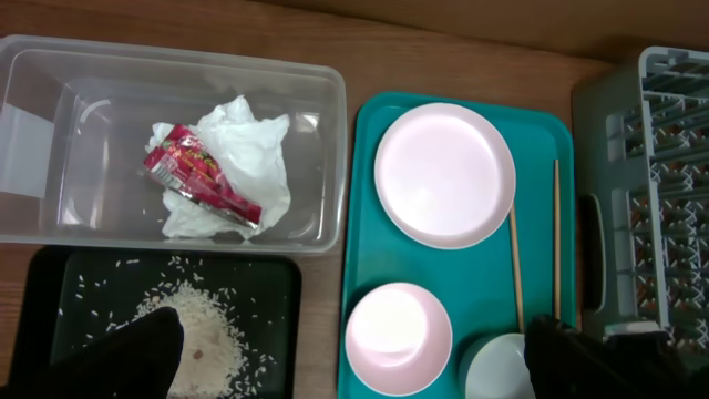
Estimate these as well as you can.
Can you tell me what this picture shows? It's a top-down view of a wooden table with a clear plastic bin of trash, a dark tray scattered with what looks like rice, a teal tray of dishes and chopsticks, and a gray rack at the right, with dark gripper parts at the bottom edge.
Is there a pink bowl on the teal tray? Yes, a pink bowl is sitting on the teal tray.
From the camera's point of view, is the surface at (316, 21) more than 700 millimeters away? No.
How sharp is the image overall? Slightly soft but clear enough
